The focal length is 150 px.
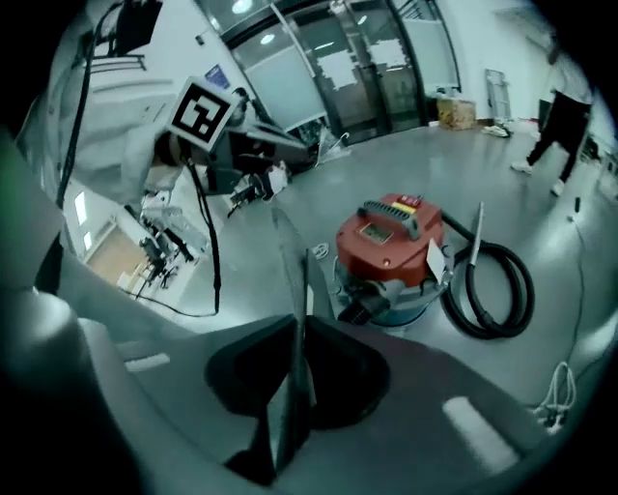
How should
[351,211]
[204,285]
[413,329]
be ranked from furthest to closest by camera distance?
1. [204,285]
2. [351,211]
3. [413,329]

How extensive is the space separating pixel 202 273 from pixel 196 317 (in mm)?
625

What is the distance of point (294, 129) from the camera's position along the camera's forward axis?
213.5 cm

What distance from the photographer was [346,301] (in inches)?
24.34

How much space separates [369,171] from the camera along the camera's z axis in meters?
1.34

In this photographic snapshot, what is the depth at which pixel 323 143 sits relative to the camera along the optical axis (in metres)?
1.87

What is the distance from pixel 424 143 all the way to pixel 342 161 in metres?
1.13

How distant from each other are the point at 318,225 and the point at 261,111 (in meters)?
1.88

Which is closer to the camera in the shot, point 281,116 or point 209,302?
point 209,302

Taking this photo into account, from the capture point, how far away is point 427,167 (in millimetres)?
1012

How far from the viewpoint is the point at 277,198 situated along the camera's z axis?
1908 mm

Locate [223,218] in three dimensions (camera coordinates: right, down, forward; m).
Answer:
(-1.501, -0.459, 2.426)

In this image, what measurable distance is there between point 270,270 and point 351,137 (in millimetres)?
2492

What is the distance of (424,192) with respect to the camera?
847mm

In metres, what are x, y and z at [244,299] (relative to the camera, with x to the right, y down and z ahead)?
(-0.430, 0.392, 0.941)

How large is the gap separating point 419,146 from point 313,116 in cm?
165.9

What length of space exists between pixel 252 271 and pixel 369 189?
1.17m

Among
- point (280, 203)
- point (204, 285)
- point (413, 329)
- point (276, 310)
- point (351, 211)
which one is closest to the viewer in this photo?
point (413, 329)

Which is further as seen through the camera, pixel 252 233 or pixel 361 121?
pixel 361 121

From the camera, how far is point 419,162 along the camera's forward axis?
1102 mm

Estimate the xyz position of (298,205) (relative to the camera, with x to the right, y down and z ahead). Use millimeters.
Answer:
(-77, -397, 1498)

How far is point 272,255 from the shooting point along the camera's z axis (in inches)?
44.80

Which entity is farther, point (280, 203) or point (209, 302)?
point (280, 203)
